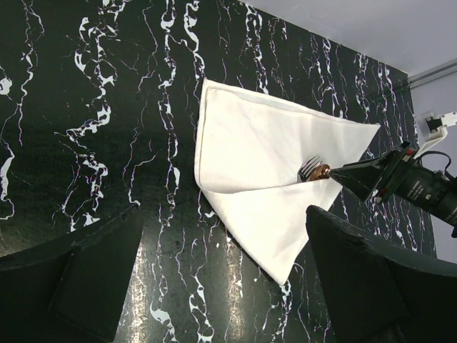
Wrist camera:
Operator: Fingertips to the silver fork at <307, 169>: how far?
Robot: 42.2 cm.
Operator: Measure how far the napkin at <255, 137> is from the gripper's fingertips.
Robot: 35.3 cm.
